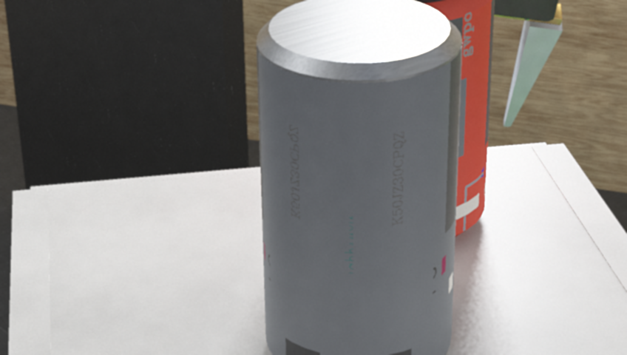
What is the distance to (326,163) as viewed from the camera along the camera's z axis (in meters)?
0.468

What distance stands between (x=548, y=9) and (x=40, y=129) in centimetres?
210.5

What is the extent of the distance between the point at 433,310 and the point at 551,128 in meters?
2.841

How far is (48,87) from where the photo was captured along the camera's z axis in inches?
119.20

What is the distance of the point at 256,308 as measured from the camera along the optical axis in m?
0.558

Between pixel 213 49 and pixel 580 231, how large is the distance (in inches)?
77.27

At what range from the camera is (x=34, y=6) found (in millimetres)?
2963

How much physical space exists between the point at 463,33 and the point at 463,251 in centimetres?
9.2

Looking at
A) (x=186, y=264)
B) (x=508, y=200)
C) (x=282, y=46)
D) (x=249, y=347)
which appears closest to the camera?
(x=282, y=46)

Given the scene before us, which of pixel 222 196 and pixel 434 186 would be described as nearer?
pixel 434 186

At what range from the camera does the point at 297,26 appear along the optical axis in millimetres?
481

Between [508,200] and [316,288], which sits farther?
[508,200]

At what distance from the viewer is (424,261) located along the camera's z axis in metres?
0.491

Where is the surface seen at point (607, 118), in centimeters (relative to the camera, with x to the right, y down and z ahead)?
(63.6, -12.7, 324.7)

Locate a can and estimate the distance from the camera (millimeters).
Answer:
(358, 177), 468 millimeters

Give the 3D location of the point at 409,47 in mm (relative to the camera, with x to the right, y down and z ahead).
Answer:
(30, -40, 464)

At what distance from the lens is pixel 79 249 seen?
598 millimetres

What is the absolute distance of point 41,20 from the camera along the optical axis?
295.9cm
